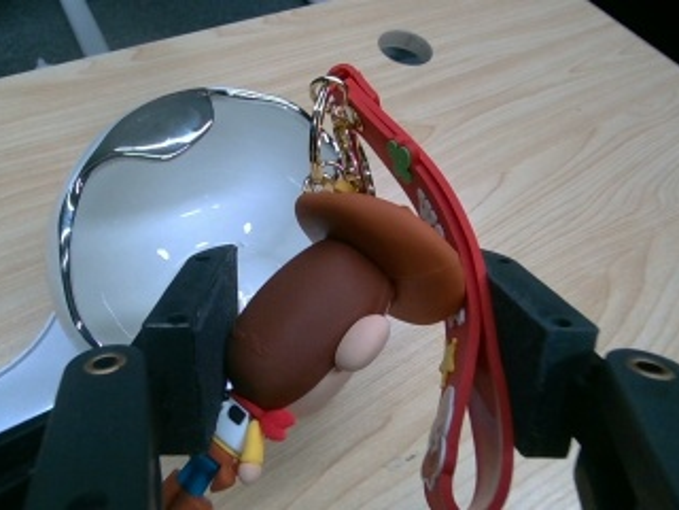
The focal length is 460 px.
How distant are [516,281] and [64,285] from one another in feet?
0.43

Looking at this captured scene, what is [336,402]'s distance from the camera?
0.24 metres

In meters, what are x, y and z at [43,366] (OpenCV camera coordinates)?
(-0.140, 0.053, 0.205)

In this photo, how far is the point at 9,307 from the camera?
9.00 inches

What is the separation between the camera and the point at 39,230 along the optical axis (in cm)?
25.4

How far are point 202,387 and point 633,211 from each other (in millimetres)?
378

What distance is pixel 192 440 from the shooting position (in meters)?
0.07

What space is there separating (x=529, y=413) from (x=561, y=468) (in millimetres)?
209

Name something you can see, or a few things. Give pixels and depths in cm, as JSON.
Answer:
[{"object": "toy keychain", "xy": [329, 319], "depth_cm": 7.9}]

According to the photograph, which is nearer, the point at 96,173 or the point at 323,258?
the point at 323,258

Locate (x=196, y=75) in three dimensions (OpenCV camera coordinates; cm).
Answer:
(-11.0, -13.8, 34.5)

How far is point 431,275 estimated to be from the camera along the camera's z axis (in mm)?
84

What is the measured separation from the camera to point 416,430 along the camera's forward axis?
24.1 cm

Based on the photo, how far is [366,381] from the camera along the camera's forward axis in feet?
0.82

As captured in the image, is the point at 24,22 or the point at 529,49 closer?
the point at 529,49

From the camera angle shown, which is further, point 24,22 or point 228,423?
point 24,22

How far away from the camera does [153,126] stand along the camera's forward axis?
15.7 centimetres

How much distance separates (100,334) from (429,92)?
321 mm
